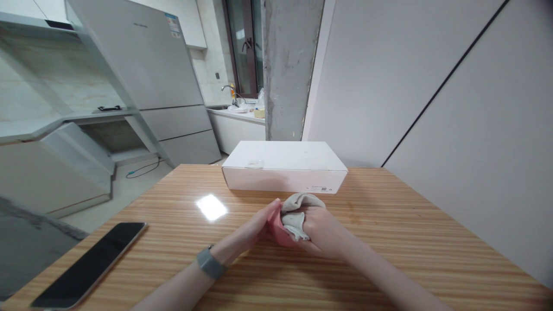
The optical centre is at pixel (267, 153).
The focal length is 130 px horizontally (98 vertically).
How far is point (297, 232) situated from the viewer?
0.212 meters

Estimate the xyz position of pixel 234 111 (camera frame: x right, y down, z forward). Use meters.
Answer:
(-0.306, -0.516, 1.255)

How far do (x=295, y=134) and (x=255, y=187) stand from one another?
1.464ft

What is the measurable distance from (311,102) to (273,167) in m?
0.493

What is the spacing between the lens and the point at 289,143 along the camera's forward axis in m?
0.523

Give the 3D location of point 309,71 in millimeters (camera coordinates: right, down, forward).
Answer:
(157, -414, 509)

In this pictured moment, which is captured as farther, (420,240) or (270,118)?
(270,118)

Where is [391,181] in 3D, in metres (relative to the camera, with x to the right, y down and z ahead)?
(0.434, 0.132, 0.473)

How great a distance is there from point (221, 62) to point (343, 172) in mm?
2289

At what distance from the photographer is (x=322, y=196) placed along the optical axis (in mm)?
423

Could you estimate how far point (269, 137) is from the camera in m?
0.889

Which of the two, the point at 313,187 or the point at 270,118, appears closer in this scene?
the point at 313,187

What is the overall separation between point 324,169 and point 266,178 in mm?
162

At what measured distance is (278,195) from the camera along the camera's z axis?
442mm

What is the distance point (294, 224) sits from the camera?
22.7 centimetres

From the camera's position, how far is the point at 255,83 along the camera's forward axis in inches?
63.89

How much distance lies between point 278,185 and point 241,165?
0.139 meters

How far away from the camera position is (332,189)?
0.410 metres

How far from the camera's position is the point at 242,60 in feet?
5.453

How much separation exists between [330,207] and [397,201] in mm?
203
